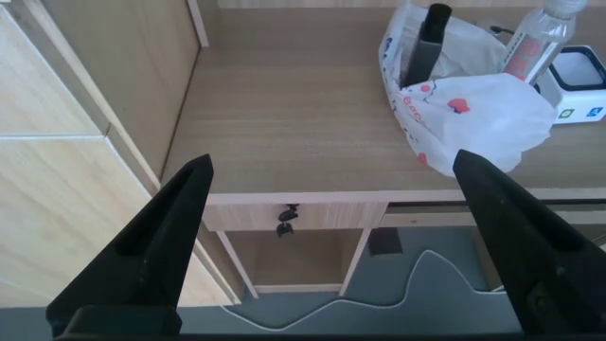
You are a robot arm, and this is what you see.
[request] Distance of the spot at 507,320 from the lens?
[reply] 979 millimeters.
[request] Determine the distance from the spot at 205,256 to the spot at 507,320.
[reply] 957 millimeters.
[request] the spot at 43,157 vs the spot at 60,314, which is further away
[reply] The spot at 43,157.
